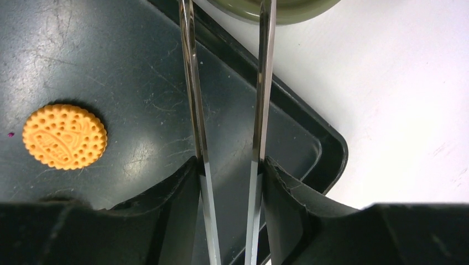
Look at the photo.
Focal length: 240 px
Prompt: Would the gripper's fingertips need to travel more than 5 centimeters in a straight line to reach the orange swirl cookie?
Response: yes

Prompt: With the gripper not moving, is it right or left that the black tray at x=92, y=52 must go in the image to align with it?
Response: right

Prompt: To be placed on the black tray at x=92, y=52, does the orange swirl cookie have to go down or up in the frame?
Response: up

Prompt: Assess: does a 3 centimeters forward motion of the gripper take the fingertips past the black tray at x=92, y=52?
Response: no

